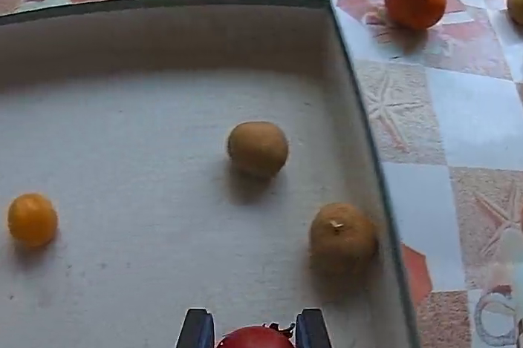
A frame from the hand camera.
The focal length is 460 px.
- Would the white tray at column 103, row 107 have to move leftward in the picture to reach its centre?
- no
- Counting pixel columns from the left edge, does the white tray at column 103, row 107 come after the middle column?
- no
